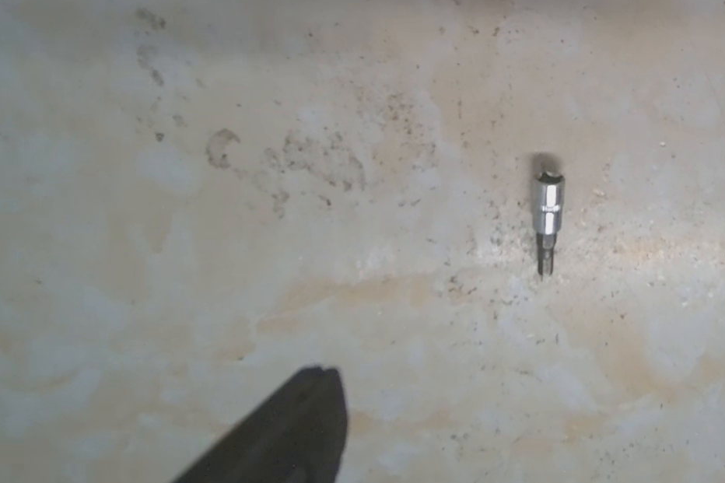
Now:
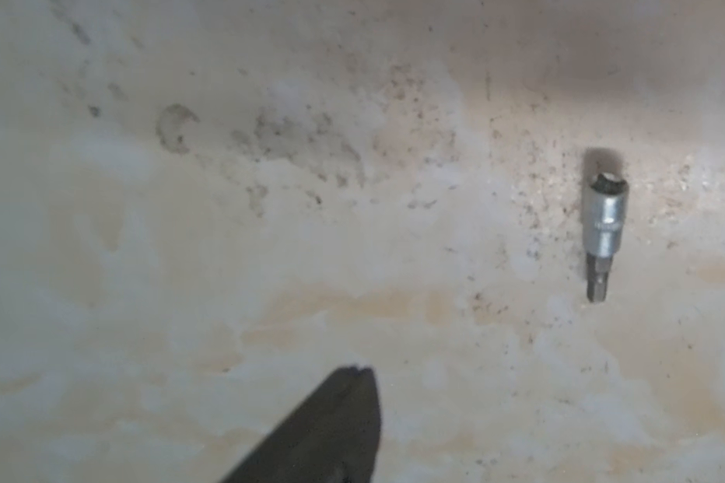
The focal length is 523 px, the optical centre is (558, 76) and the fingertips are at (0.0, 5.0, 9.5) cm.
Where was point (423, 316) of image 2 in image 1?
[408, 299]
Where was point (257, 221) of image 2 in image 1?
[278, 222]
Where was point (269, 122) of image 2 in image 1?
[294, 141]
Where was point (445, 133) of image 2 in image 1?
[427, 145]
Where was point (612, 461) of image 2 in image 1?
[566, 429]
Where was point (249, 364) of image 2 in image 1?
[260, 351]
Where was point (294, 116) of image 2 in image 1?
[314, 135]
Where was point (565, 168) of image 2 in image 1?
[518, 169]
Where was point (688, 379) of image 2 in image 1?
[623, 346]
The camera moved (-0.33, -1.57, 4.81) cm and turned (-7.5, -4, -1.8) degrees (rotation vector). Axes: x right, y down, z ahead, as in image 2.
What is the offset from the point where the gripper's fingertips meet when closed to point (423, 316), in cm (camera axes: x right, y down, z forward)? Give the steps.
Match in image 1: (408, 299)
Lens distortion: small
Corrected for the turn = (408, 299) rotated by (7.5, 4, 1.8) degrees = (447, 215)
Parallax in y = 215 - 316 = -101 px
Pixels from centre = 215 - 76 = 139 px
Depth = (focal length · move down - pixels from centre · move ahead) / parallax = (523 · (-1.57) - 139 · 4.81) / (-101) = (-821.11 - 668.59) / (-101) = -1489.7 / (-101) = 14.7 cm
Right of the camera ≈ -3.8 cm
Down from the camera ≈ 6.4 cm
Offset = (right, down, depth) - fingertips = (-3.8, 6.4, 14.7) - (0.0, 5.0, 9.5) = (-3.8, 1.4, 5.2) cm
Between the fingers? no
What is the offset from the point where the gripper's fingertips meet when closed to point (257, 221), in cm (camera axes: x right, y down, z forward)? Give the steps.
Match in image 1: (278, 222)
Lens distortion: small
Corrected for the turn = (278, 222) rotated by (7.5, 4, 1.8) degrees = (327, 139)
Parallax in y = 139 - 221 = -82 px
Pixels from centre = 139 - 76 = 63 px
Depth = (focal length · move down - pixels from centre · move ahead) / parallax = (523 · (-1.57) - 63 · 4.81) / (-82) = (-821.11 - 303.03) / (-82) = -1124.14 / (-82) = 13.7 cm
Right of the camera ≈ -7.9 cm
Down from the camera ≈ 3.6 cm
Offset = (right, down, depth) - fingertips = (-7.9, 3.6, 13.7) - (0.0, 5.0, 9.5) = (-7.9, -1.4, 4.2) cm
Between the fingers? no
